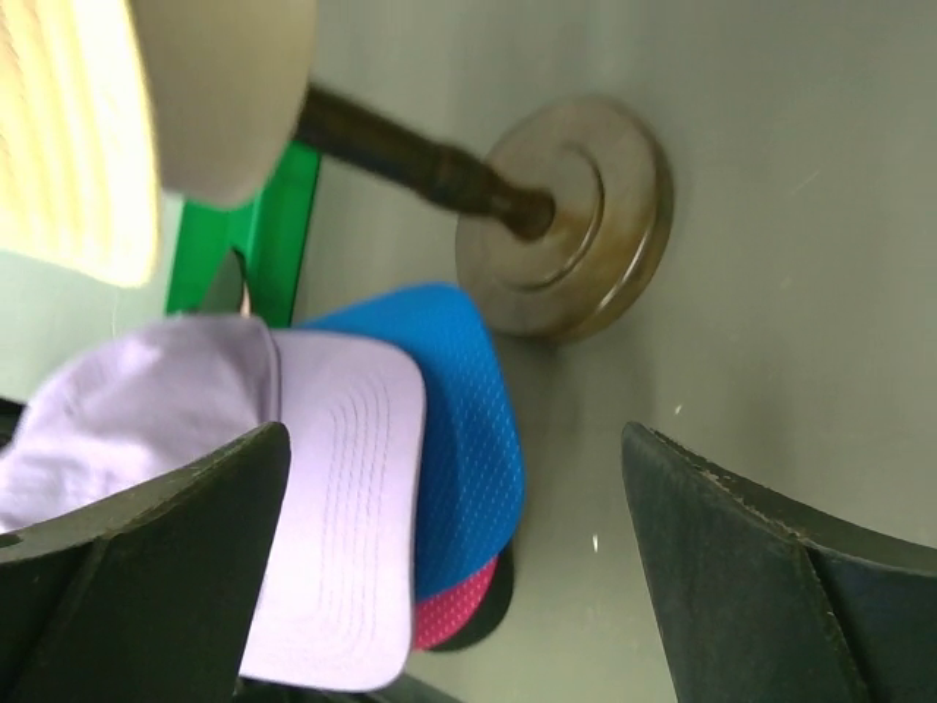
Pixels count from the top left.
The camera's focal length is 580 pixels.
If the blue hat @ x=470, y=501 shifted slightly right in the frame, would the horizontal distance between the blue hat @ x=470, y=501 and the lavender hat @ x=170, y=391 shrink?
No
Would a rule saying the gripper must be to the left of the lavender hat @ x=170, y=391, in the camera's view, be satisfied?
No
